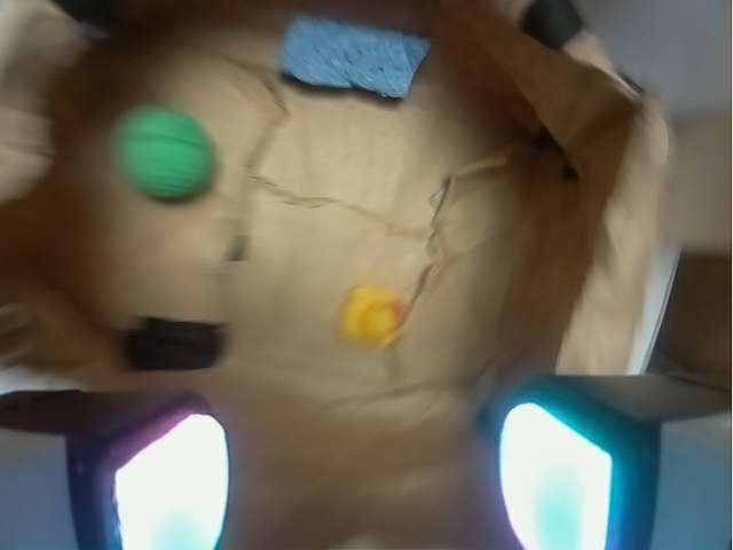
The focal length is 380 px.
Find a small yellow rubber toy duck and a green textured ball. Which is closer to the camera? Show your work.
Small yellow rubber toy duck: at (371, 315), depth ≈ 21.9 cm
Green textured ball: at (166, 152), depth ≈ 15.8 cm
Comparison: 15.8 < 21.9
Closer to the camera: green textured ball
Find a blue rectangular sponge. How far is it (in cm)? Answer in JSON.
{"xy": [356, 55], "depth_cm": 18.2}
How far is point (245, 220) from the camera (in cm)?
20.5
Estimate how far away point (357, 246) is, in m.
0.215
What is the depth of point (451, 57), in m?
0.197
